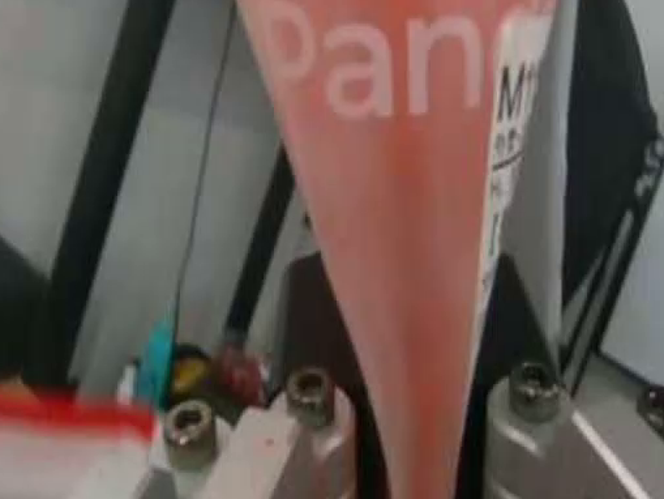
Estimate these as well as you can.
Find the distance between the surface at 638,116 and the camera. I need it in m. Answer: approximately 1.443m
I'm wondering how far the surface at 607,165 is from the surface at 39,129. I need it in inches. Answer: approximately 46.0in
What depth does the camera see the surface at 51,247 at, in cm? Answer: approximately 92.5cm
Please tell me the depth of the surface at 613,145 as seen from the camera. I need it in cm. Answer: approximately 141.8cm
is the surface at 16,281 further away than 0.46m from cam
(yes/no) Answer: yes
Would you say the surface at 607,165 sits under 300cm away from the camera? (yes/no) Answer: yes
